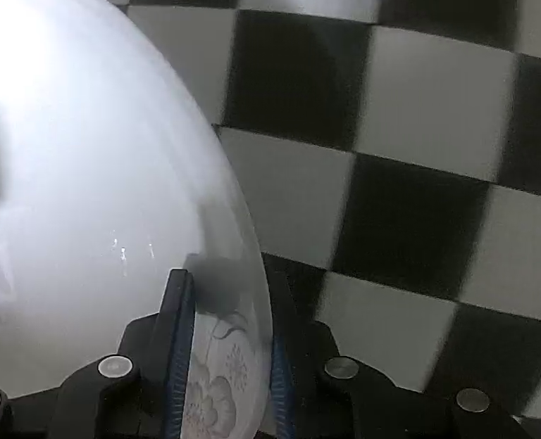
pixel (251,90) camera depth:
5.6 inches
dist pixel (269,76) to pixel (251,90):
0.3 inches
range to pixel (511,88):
4.5 inches
